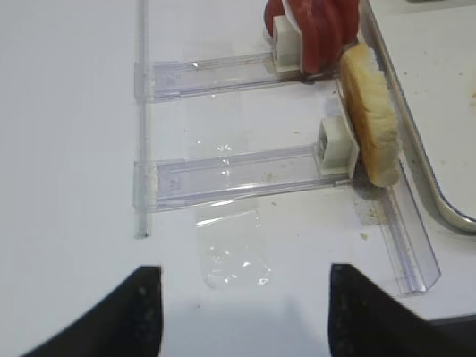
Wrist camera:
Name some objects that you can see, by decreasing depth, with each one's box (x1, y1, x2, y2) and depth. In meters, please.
- white plastic block: [273, 16, 302, 73], 0.333 m
- red tomato slice: [322, 1, 344, 67], 0.322 m
- clear acrylic rack: [134, 0, 440, 293], 0.316 m
- red tomato slice: [290, 0, 321, 74], 0.316 m
- white plastic block: [318, 115, 359, 177], 0.286 m
- bread slice: [341, 44, 399, 187], 0.242 m

